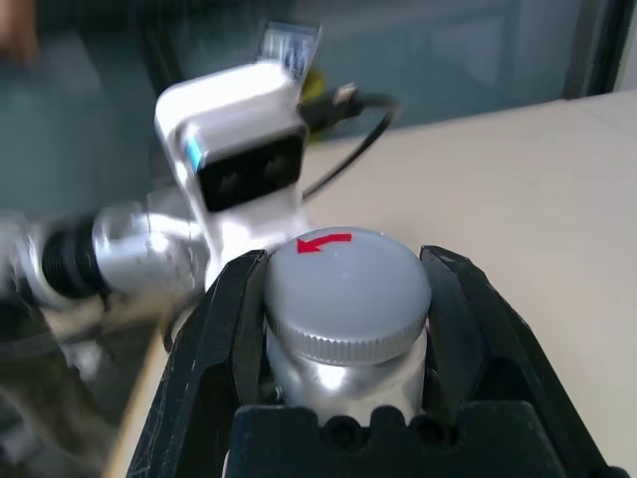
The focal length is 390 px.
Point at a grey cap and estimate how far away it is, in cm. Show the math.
Position in the image: (348, 288)
Opposite edges: (265, 296), (430, 296)
Size in the image = 430 - 265 = 165 px
Real size ~ 4.6 cm
Depth = focal length * real size / size in the image = 390 * 4.6 / 165 = 10.9 cm
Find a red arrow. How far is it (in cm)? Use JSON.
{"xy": [319, 241], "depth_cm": 12.7}
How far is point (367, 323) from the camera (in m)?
0.099
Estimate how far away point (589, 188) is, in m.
0.438
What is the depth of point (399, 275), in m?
0.113
